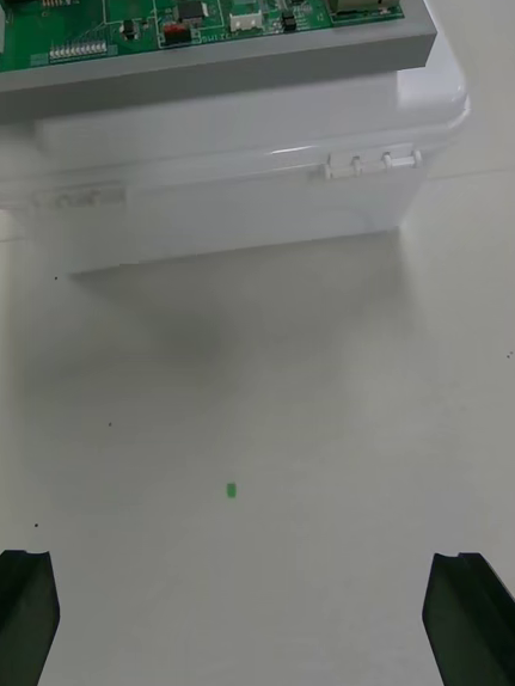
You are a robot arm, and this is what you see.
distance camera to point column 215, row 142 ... 219 mm
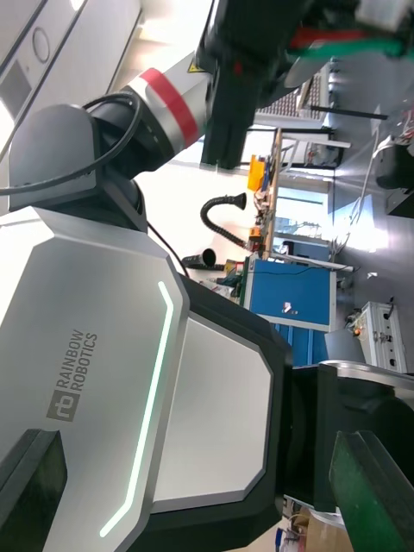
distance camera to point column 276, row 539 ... 2018 mm
